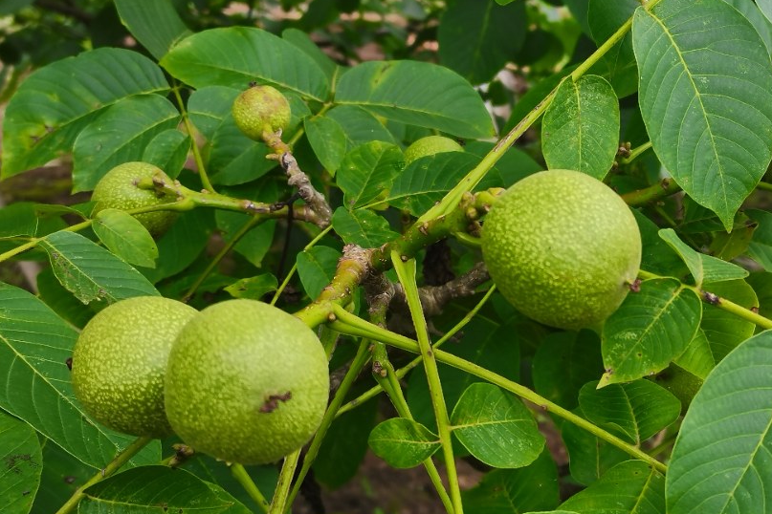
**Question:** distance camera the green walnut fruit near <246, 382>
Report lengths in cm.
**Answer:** Around 29.0 cm

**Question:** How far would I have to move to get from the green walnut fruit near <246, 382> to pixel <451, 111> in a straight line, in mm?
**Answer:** Around 235 mm

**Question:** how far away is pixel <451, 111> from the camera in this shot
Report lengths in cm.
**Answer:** Around 49.6 cm

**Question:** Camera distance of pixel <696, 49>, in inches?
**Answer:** Around 14.1 in

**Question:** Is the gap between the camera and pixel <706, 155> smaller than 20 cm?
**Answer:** Nope

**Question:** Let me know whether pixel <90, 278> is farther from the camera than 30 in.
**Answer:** Nope

